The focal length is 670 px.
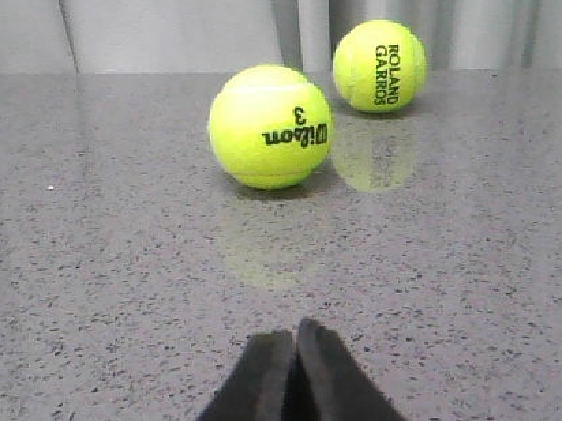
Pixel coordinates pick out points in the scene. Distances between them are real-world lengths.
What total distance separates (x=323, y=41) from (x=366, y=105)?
6.42 inches

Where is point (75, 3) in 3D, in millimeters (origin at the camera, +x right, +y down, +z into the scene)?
(-186, -187, 616)

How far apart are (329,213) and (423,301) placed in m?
0.092

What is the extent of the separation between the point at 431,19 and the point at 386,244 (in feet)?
1.285

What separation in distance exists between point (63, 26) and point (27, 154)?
226 mm

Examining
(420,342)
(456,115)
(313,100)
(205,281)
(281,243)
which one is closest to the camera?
(420,342)

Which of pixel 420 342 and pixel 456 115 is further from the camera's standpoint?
pixel 456 115

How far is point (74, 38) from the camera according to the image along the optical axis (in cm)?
63.1

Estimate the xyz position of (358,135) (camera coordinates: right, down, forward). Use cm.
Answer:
(5.4, -5.2, 46.4)

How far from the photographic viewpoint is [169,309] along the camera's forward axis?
0.889 ft

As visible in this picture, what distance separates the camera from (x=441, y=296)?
0.897ft

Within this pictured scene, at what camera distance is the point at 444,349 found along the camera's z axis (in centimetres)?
24.1

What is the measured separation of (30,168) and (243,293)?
0.207m

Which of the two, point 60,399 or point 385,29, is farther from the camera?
point 385,29

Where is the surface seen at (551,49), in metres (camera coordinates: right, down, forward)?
(0.260, -0.154, 0.644)

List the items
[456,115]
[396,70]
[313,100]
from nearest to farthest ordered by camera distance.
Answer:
[313,100] < [396,70] < [456,115]

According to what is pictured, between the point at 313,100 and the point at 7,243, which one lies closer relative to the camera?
the point at 7,243

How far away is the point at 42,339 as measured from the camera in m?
0.255

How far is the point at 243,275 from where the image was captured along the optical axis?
294mm

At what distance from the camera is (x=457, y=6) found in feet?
2.035

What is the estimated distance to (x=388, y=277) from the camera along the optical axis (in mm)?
289

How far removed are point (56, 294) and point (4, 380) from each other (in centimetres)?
5.5

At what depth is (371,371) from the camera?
232 millimetres
